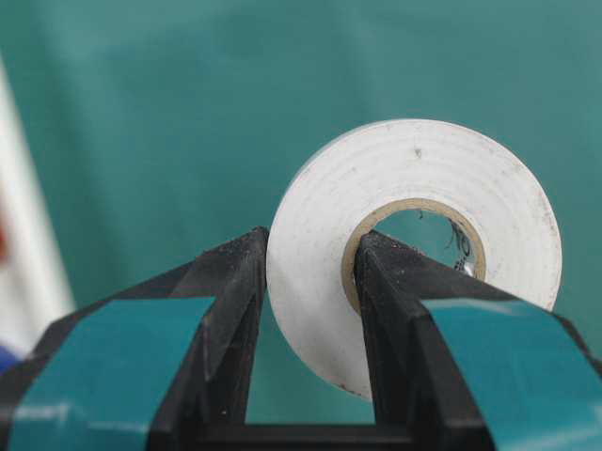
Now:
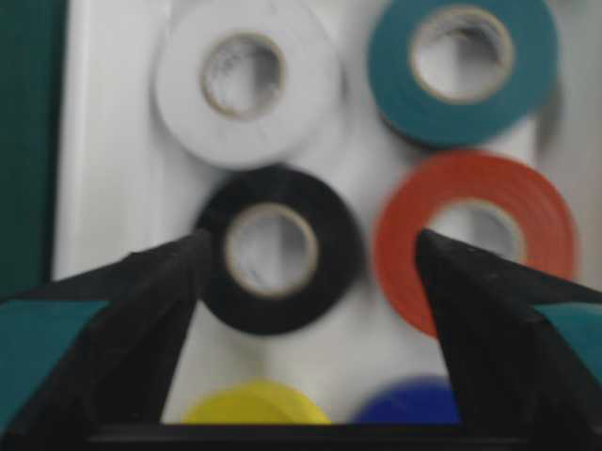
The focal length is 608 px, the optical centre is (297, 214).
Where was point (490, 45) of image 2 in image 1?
out of view
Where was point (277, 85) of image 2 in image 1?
out of view
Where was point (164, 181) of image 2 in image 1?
out of view
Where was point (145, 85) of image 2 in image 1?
out of view
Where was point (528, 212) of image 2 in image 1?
out of view
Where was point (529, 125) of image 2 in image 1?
out of view
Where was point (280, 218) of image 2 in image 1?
out of view
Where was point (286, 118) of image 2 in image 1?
out of view
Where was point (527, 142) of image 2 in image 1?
out of view
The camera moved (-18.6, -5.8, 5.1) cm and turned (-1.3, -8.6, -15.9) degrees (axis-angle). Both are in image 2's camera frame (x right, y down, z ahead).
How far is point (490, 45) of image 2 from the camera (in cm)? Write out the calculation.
Same point in image 1: out of view, so can't triangulate
Estimated depth ≈ 24.0 cm
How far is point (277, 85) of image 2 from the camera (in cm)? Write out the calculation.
Same point in image 1: out of view, so can't triangulate
Estimated depth ≈ 26.6 cm
